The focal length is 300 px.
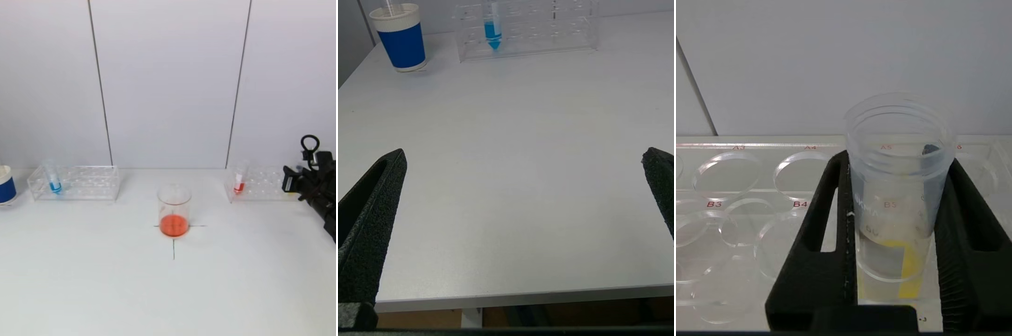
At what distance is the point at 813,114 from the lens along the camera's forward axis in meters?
0.265

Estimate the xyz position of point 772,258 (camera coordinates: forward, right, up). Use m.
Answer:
(0.181, -0.041, -0.053)

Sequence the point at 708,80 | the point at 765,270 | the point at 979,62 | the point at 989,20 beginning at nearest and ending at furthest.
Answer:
the point at 765,270 < the point at 989,20 < the point at 979,62 < the point at 708,80

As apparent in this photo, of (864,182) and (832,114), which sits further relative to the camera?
(832,114)

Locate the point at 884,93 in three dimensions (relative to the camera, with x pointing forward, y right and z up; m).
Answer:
(0.248, 0.033, 0.061)

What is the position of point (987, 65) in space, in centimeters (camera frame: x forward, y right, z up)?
(22.7, 11.1, 7.9)

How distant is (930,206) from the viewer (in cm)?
10.2

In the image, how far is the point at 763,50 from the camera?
0.749 ft

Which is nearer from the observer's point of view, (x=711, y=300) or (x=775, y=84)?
(x=711, y=300)

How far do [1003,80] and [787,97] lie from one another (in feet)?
0.576

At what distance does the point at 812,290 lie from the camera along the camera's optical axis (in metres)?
0.071

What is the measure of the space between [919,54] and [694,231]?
0.196 meters

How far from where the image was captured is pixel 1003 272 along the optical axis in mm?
70

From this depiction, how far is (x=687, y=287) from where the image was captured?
0.170m

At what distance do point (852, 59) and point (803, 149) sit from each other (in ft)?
0.345

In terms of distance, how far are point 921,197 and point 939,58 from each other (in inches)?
6.47

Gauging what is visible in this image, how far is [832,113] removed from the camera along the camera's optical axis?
0.863 feet

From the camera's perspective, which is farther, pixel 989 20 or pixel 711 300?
pixel 989 20

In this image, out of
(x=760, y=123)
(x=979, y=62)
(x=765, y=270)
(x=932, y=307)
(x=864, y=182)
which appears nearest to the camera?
(x=864, y=182)

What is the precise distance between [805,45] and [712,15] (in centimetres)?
6.4

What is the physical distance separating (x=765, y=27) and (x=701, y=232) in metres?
0.144

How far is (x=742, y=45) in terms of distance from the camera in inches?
8.91

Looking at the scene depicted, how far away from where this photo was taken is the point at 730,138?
281 mm
